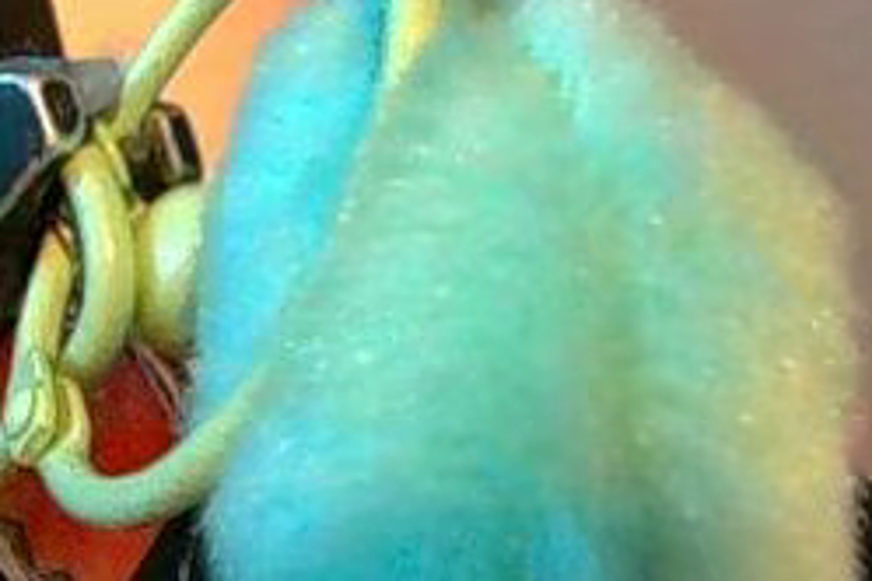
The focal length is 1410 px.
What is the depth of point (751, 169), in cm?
7.4
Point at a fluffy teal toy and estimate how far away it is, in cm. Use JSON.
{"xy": [530, 512], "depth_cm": 6.4}
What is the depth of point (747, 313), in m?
0.07
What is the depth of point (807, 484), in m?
0.07
